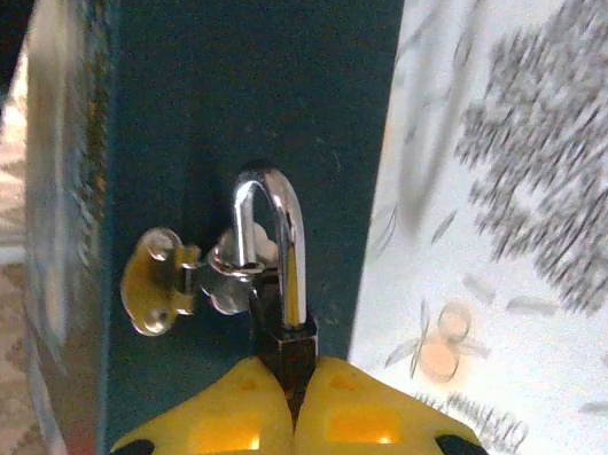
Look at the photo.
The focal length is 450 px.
1. What's the depth to the blue painted box at (x=251, y=70)?
Roughly 101 millimeters
2. Estimate the camera's range to the padlock at (x=293, y=275).
Roughly 86 millimeters
3. What distance separates the spot at pixel (x=169, y=342) from the camera?
Roughly 105 millimeters
4. I need to know which of the spot at pixel (x=174, y=433) and the spot at pixel (x=152, y=85) is farther from the camera.
The spot at pixel (x=152, y=85)
5. please estimate depth for the spot at pixel (x=208, y=375)
Roughly 112 millimeters
6. Taking 90 millimeters as the threshold, is the spot at pixel (x=420, y=155) beyond it from the camera? Write 1 for yes and 0 for no.
1
